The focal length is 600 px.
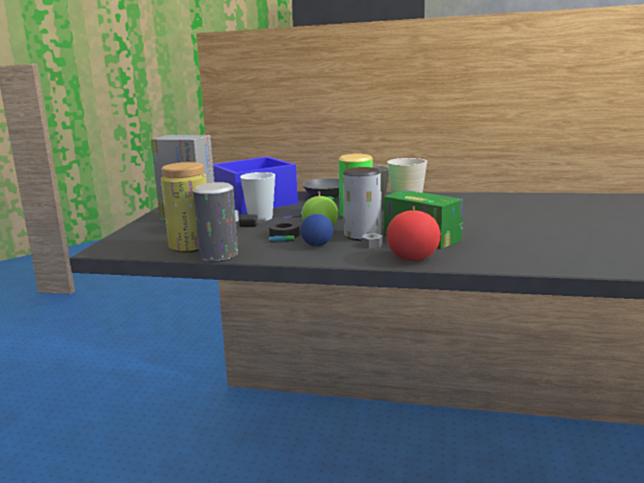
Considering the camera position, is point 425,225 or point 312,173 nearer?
point 425,225

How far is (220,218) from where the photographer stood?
0.972 meters

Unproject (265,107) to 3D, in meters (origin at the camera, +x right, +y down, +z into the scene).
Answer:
(-0.152, -0.361, 1.623)

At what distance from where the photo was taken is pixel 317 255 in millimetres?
1012

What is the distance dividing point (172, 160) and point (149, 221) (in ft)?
0.479

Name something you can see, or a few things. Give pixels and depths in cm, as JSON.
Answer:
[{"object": "nut", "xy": [372, 241], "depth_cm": 103.4}, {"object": "cup", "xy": [406, 174], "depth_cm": 122.7}, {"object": "ball", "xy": [316, 230], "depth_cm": 102.5}]

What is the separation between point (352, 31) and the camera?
1524 mm

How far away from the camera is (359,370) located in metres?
1.814

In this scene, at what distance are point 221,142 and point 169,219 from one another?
2.257ft

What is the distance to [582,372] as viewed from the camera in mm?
1688

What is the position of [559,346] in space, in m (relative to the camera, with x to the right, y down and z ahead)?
(0.638, 0.283, 1.677)

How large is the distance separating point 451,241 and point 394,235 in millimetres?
144

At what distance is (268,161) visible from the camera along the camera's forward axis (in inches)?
56.14

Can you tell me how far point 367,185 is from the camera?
1046mm

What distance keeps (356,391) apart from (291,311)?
314mm

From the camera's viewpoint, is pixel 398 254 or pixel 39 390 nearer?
pixel 398 254

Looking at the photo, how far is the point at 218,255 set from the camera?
0.989m

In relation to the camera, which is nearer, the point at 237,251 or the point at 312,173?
the point at 237,251
